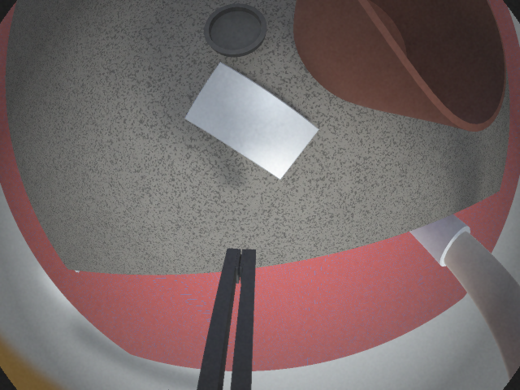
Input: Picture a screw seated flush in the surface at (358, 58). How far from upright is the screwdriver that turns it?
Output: 89 deg
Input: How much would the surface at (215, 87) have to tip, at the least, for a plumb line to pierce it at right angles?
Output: 0 deg
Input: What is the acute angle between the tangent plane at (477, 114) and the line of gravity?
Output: 0 deg
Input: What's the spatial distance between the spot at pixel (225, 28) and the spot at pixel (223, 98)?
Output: 3 inches
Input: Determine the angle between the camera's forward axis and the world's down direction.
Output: 25 deg
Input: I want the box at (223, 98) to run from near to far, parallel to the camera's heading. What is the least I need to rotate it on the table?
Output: 54 deg
